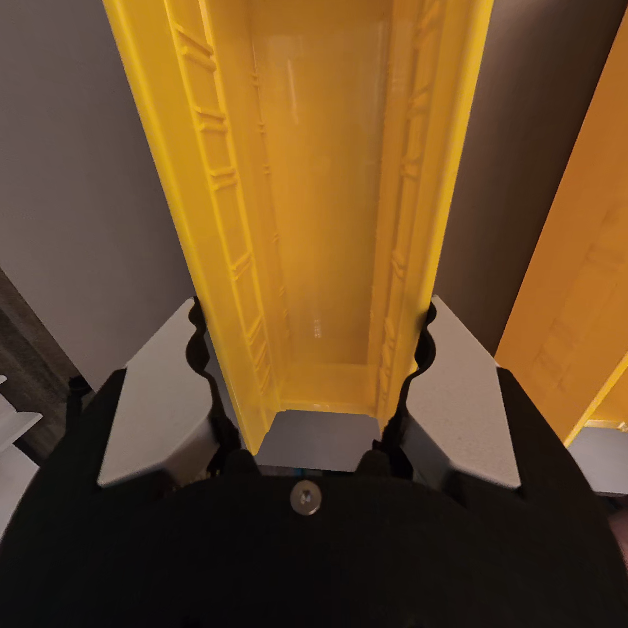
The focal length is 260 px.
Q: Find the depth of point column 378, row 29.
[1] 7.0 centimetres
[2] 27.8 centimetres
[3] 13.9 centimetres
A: 3
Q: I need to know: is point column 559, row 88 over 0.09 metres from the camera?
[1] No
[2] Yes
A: 2
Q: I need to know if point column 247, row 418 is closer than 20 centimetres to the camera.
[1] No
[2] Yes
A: 2
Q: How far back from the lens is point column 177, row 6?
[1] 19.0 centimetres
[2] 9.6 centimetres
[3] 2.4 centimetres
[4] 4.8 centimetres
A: 2
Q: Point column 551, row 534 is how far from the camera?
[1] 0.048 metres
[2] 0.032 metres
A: 1
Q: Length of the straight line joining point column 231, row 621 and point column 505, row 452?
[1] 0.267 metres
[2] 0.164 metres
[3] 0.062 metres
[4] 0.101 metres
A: 3
